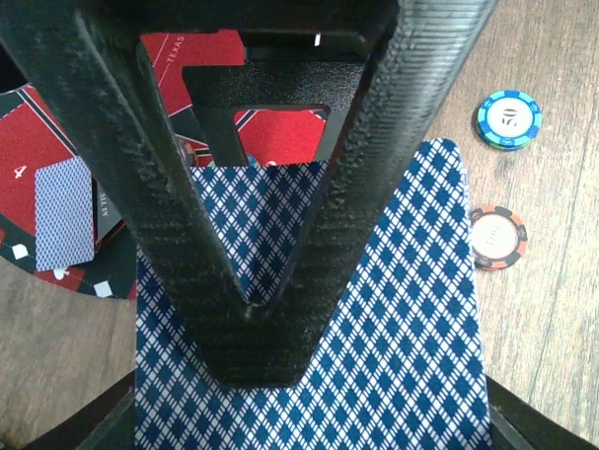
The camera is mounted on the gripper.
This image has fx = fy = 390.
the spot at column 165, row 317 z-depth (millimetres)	69
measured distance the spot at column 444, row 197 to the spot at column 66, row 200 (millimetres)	315
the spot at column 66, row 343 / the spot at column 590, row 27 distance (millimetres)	442
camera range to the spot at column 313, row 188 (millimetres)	74
